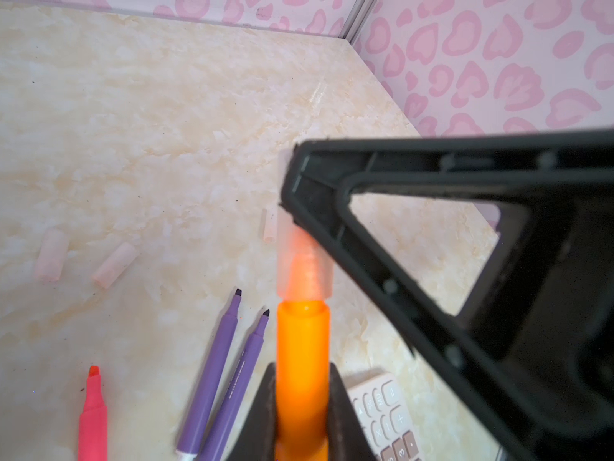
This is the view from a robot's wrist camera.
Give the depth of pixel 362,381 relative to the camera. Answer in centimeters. 27.5
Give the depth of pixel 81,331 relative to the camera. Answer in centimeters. 19.0
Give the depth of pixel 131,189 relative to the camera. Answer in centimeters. 25.2
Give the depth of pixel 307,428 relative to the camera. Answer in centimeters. 7.3
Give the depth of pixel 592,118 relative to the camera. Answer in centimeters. 45.9
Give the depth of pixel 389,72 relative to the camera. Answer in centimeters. 65.9
